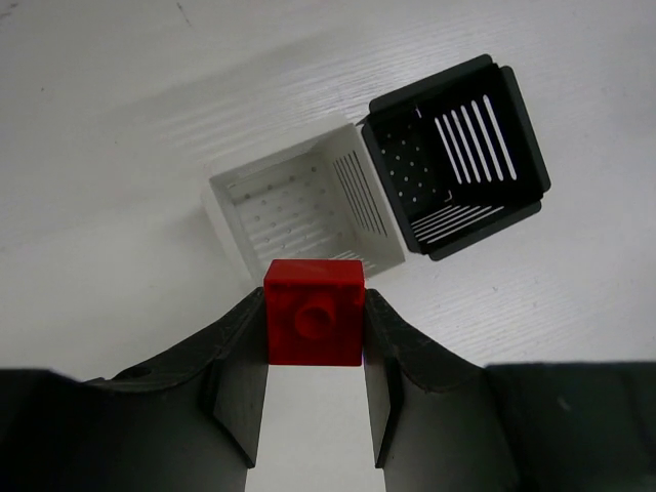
Give me the direct distance from the point at x=554, y=249 to the point at x=329, y=290. (Unit: inches) Answer in JSON. Answer: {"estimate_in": 11.2}
What distance is the point at x=329, y=290 from the camera at (inches)? Answer in JSON. Answer: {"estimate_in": 4.9}
Depth-wise, the point at x=554, y=249 or the point at x=146, y=342: which comes first? Answer in JSON. Answer: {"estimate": "point at x=146, y=342"}
Find the distance between the point at x=209, y=268 and the camera. (Unit: inches) Answer in JSON. Answer: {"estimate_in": 11.5}
Order the point at x=248, y=142 and the point at x=623, y=84 by distance to the camera: which is closest? Answer in JSON. Answer: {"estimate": "point at x=248, y=142"}
How far off is the point at x=289, y=212 from whoever took this picture (inches)? Answer in JSON. Answer: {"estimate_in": 11.6}
